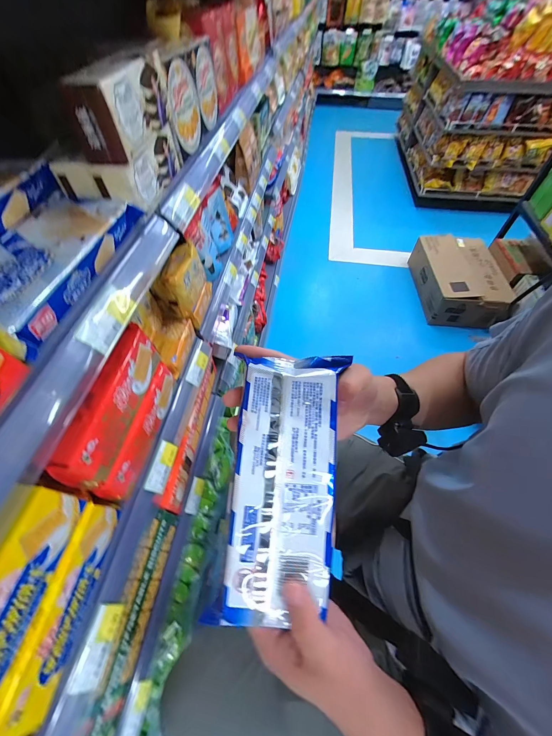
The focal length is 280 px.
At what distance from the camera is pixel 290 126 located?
1.972 meters

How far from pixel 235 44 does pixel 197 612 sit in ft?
4.797

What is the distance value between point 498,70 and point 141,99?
8.693ft

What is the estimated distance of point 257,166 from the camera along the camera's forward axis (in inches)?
43.34

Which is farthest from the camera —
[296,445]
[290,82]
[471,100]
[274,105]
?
[471,100]

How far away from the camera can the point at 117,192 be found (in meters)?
0.361

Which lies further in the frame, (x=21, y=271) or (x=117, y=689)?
(x=117, y=689)

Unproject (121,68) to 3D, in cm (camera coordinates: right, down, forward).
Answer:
(-17.5, -34.0, 31.9)

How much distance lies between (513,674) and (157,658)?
74.1 cm

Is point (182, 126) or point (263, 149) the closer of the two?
point (182, 126)

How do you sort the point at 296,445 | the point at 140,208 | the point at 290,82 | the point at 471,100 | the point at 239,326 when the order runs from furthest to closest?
the point at 471,100, the point at 290,82, the point at 239,326, the point at 140,208, the point at 296,445

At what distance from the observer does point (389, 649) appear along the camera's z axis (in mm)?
394

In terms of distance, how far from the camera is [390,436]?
14.61 inches

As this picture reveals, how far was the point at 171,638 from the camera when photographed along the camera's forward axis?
0.638 meters

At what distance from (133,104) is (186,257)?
0.259 metres

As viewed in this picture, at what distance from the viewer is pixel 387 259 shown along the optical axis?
2.043 metres

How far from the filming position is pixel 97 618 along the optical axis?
14.92 inches

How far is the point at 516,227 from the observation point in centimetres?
167.2

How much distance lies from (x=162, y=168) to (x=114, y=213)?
6.16 inches

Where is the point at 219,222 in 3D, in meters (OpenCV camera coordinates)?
(-0.160, -0.410, 0.790)

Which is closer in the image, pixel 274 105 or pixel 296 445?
pixel 296 445

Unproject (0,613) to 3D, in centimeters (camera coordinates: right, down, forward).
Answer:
(-26.9, 24.0, 27.5)

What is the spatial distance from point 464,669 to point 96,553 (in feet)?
1.437
